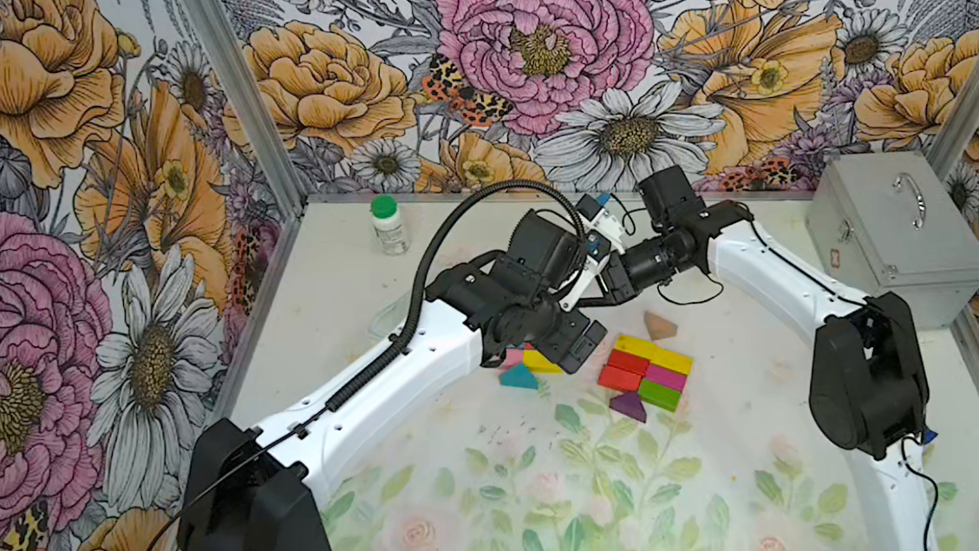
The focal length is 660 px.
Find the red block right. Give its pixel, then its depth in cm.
(632, 364), 100.4 cm
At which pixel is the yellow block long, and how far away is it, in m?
(660, 357), 1.013 m
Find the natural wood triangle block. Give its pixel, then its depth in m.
(659, 328), 1.038 m
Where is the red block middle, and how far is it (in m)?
(610, 376), 0.984 m
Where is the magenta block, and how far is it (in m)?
(659, 374), 0.993 m
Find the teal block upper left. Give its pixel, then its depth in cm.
(520, 376), 98.0 cm
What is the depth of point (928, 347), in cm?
103.8
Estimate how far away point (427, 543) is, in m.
0.842
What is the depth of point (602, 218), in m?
0.854
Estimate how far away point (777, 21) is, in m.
1.008
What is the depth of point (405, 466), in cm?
91.0
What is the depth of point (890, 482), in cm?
61.4
